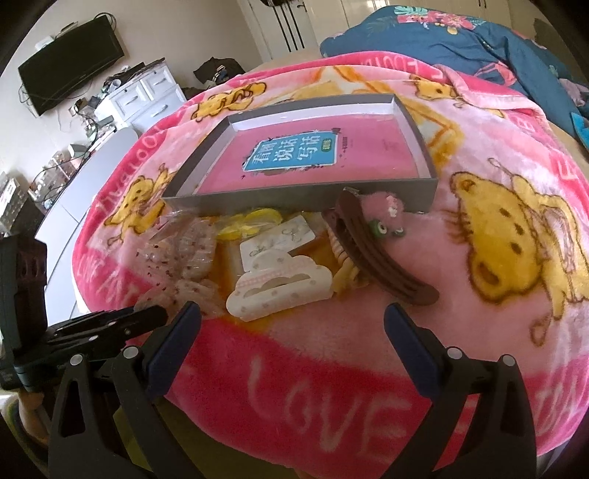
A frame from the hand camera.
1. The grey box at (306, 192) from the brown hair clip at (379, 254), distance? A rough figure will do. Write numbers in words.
eight centimetres
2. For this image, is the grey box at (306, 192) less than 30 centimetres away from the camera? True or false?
true
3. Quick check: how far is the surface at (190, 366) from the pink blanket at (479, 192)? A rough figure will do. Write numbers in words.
thirty-three centimetres
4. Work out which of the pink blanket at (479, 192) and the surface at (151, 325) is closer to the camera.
the surface at (151, 325)
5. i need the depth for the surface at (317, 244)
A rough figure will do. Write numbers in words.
nineteen centimetres
